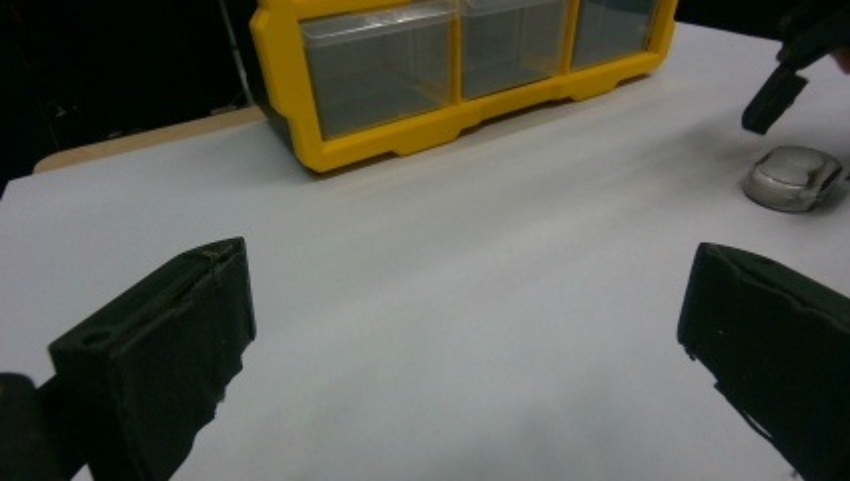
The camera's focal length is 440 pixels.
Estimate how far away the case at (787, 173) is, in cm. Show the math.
Real span ≈ 4.2 cm
Edge pixels: (768, 154), (816, 202)
Span in pixels = √((816 − 768)² + (202 − 154)²) = 68 px
Depth = focal length × real span ÷ span in pixels = 440 × 4.2 ÷ 68 = 27.2 cm
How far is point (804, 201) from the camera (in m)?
0.262
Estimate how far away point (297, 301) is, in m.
0.231
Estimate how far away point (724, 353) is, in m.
0.078
